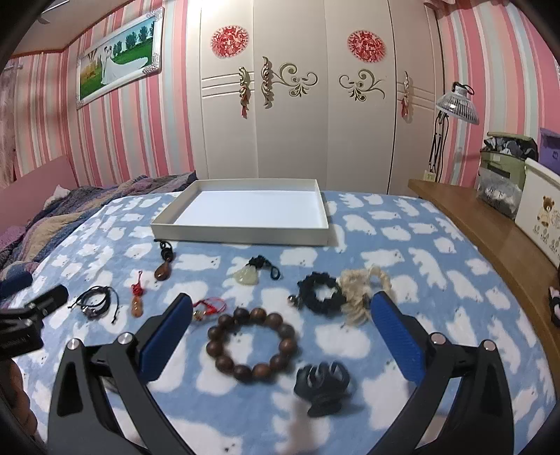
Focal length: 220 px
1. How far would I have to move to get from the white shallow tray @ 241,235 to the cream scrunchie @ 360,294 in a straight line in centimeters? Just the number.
21.1
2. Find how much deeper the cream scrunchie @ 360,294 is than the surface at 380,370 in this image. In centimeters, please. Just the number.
7.3
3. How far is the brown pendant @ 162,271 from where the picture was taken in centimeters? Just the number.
28.9
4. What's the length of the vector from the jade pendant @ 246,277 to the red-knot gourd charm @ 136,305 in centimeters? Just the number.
16.6
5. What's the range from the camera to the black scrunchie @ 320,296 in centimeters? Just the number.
26.6
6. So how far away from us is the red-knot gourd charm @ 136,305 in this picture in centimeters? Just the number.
23.4
